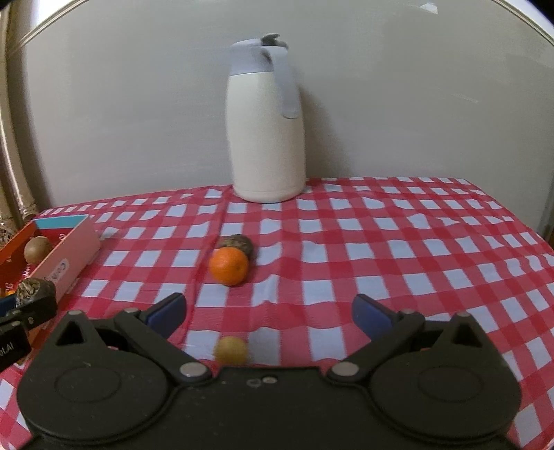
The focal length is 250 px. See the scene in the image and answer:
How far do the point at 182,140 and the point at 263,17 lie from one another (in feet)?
1.00

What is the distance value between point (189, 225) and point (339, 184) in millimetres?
278

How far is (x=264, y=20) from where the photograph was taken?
0.36 meters

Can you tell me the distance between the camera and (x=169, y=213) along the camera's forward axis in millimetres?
411

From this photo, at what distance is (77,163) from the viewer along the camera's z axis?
1.681 ft

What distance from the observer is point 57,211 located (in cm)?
48.9

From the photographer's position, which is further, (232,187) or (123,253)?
(232,187)

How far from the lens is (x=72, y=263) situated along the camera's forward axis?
0.27 meters

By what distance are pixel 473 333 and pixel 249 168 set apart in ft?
1.21

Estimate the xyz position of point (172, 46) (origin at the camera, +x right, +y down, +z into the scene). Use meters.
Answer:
(-0.195, -0.376, 0.387)

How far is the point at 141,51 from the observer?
38.5 cm

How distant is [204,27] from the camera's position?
0.37m

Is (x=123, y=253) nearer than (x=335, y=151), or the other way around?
(x=123, y=253)

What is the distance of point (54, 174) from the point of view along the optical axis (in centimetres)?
52.4

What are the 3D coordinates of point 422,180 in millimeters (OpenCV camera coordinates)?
(327, -116, 478)

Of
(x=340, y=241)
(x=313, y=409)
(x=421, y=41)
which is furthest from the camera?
(x=421, y=41)

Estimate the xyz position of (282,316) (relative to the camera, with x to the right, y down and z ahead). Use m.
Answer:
(0.011, 0.073, 0.223)

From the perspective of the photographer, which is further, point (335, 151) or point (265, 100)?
point (335, 151)

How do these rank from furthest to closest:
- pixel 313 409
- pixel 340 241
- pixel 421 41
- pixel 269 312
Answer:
pixel 421 41 → pixel 340 241 → pixel 269 312 → pixel 313 409

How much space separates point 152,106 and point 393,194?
50.8 centimetres

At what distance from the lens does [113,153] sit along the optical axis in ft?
1.65

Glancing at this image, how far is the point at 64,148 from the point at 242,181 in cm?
52.1

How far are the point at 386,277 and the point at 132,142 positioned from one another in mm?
556
